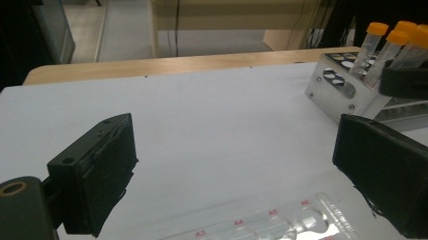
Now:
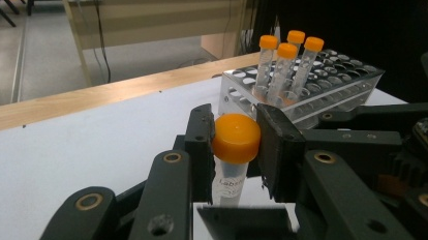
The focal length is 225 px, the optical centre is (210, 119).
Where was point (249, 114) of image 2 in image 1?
[345, 95]
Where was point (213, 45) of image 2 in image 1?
[276, 41]
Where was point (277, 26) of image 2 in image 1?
[352, 28]
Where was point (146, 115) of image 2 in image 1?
[240, 84]
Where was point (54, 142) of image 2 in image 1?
[170, 91]
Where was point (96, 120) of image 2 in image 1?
[200, 81]
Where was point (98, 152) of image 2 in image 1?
[205, 105]
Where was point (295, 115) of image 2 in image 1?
[391, 100]
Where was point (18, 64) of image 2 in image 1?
[100, 38]
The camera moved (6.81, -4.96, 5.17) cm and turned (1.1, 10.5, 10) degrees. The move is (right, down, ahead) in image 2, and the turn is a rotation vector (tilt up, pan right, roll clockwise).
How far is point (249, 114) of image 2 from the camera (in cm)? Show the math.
In image 1: (345, 95)
Lens distortion: small
Corrected for the turn = (345, 95) rotated by (-1.1, -10.5, -10) degrees = (289, 83)
Parallax in x = 289 - 249 = 40 px
Pixels from centre = 289 - 210 = 79 px
Depth = (focal length * move right - pixels from centre * move ahead) / parallax = (225 * 6.81 - 79 * 5.17) / 40 = (1532.25 - 408.43) / 40 = 1123.82 / 40 = 28.1 cm
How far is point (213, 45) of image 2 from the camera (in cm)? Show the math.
In image 1: (276, 41)
Lens distortion: small
Corrected for the turn = (276, 41) rotated by (-1.1, -10.5, -10) degrees = (220, 42)
Parallax in x = 220 - 213 = 7 px, too small to triangulate
Estimated depth ~ 216.9 cm
